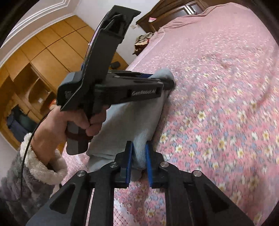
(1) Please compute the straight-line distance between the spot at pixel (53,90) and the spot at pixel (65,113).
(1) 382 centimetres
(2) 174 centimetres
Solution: 2
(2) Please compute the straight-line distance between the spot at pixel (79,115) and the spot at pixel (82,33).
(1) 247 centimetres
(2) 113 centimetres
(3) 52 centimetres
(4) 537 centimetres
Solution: 1
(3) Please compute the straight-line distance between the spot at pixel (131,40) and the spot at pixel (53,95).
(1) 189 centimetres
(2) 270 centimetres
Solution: 1
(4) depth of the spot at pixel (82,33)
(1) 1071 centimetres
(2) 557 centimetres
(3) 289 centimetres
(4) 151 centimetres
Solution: 4
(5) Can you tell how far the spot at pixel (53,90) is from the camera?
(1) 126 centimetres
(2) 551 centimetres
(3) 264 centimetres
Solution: 1
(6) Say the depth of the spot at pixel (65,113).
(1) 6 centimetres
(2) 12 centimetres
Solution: 2
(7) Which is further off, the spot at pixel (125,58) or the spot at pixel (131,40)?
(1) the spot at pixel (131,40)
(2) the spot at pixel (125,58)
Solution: 2
